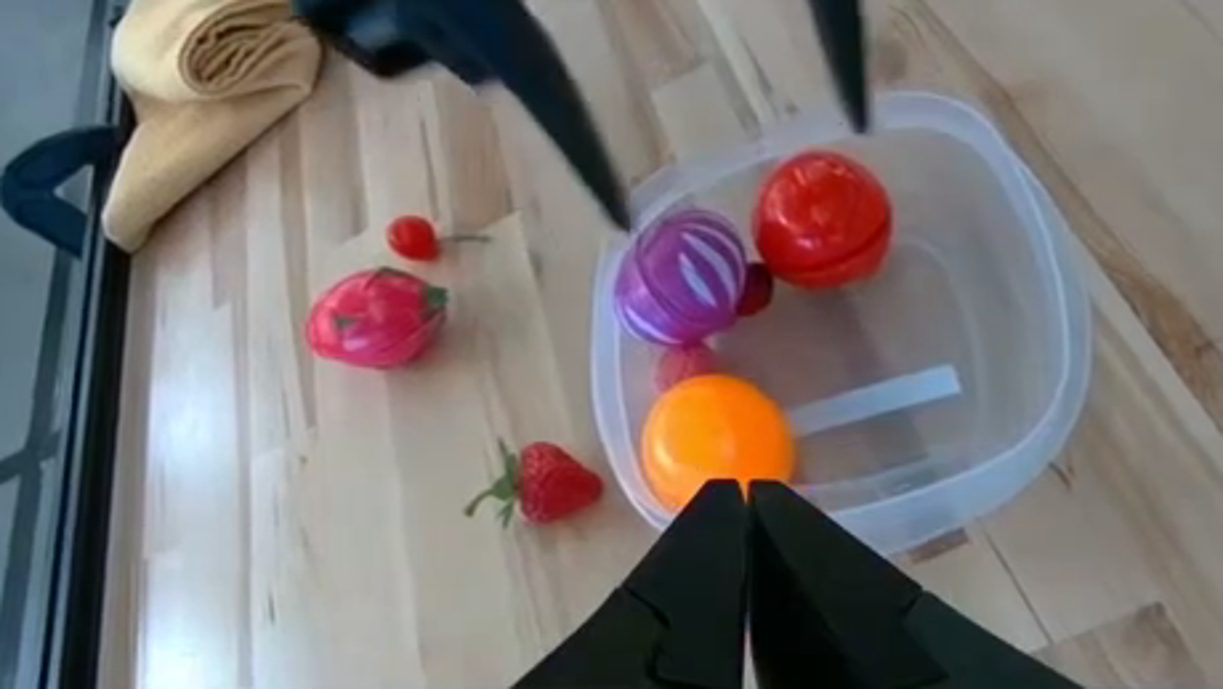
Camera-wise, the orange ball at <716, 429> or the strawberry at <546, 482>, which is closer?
The orange ball
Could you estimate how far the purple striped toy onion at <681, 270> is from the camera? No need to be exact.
12 inches
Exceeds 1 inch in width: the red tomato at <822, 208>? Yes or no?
Yes
